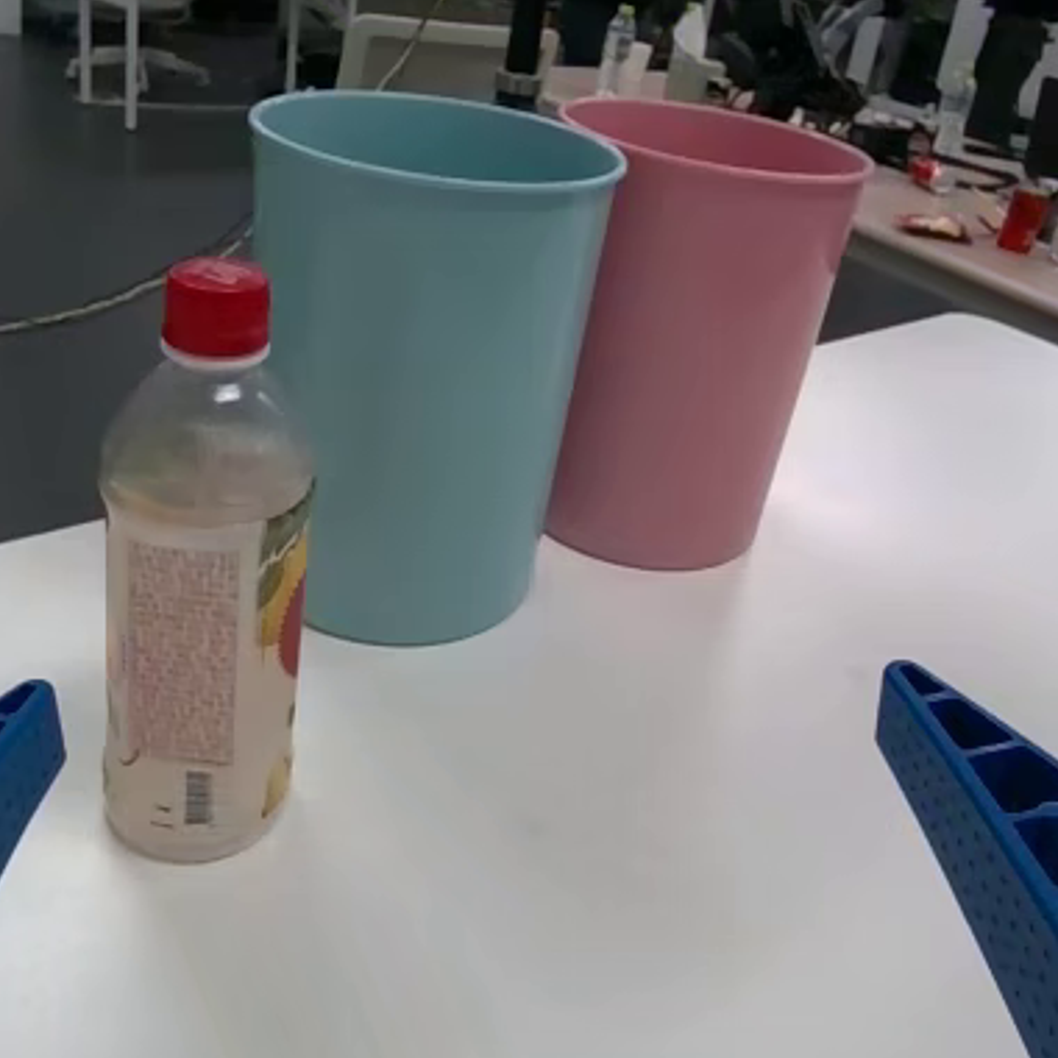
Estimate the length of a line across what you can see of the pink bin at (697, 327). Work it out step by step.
Actual size ≈ 26.7 cm
Edge pixels: (697, 568), (717, 107)
Apparent size = √((717 − 697)² + (568 − 107)²) = 461 px
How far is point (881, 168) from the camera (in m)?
2.250
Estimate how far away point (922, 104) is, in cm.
722.2
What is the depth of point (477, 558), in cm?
49.8
